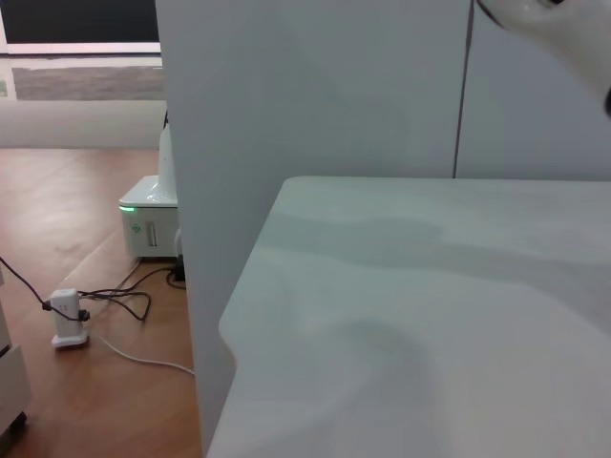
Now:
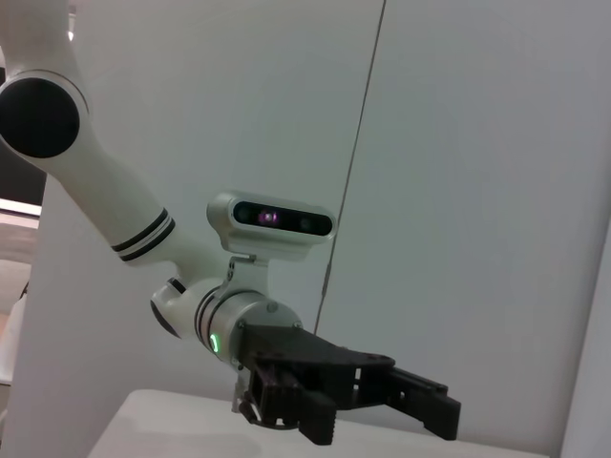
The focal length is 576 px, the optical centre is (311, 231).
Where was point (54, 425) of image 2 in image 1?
[224, 221]
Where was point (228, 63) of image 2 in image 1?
out of view
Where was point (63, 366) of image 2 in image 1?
[217, 167]
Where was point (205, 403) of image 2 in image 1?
[357, 180]
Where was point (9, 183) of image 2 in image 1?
[121, 24]
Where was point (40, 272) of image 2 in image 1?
[172, 79]
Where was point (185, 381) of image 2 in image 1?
[333, 164]
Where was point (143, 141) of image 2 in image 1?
out of view
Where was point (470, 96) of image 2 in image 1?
out of view
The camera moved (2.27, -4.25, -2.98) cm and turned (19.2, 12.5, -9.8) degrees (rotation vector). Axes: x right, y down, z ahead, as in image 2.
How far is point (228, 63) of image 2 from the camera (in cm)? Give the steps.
Same point in image 1: out of view, so can't triangulate
Depth ~ 72.9 cm
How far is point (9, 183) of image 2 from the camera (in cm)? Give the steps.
Same point in image 1: (121, 24)
Lens distortion: small
With the camera's turn undone = (121, 24) rotated by (-19.2, -12.5, 9.8) degrees = (12, 176)
Shift in y = 176 - 183 = -7 px, too small to triangulate
Depth ~ 480.7 cm
